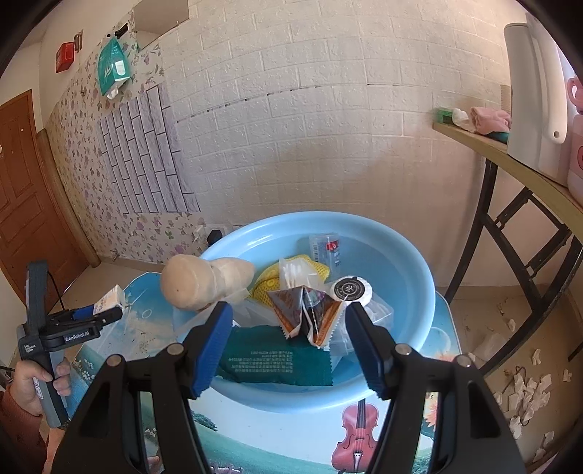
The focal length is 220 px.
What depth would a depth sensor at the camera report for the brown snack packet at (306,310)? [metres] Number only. 0.144
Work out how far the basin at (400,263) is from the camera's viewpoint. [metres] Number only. 0.221
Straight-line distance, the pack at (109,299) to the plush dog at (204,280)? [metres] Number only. 0.221
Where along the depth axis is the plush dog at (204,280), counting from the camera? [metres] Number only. 0.160
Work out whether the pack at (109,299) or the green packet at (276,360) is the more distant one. pack
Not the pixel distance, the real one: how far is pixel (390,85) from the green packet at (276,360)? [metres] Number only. 0.679
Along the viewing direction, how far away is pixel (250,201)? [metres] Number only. 0.816
